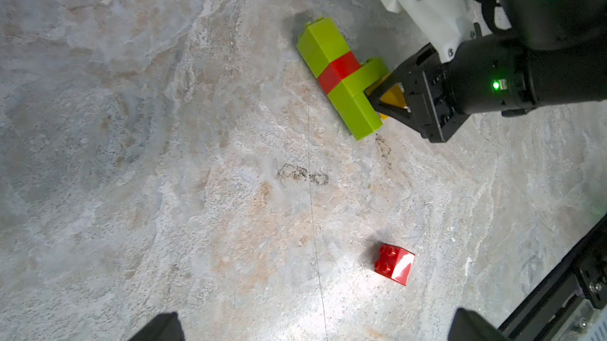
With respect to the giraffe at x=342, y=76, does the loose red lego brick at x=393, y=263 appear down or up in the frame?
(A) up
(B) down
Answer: B
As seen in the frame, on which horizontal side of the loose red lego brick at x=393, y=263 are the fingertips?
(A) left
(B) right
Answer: A
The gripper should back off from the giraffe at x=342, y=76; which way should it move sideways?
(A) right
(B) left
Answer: B
